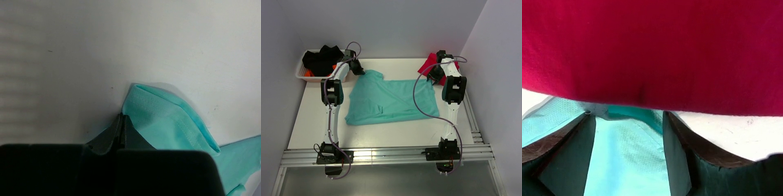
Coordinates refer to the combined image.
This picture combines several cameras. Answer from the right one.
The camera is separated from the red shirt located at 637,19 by nine centimetres.
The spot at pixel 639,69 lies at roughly ten centimetres from the camera.
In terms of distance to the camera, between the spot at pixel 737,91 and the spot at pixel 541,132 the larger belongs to the spot at pixel 541,132.
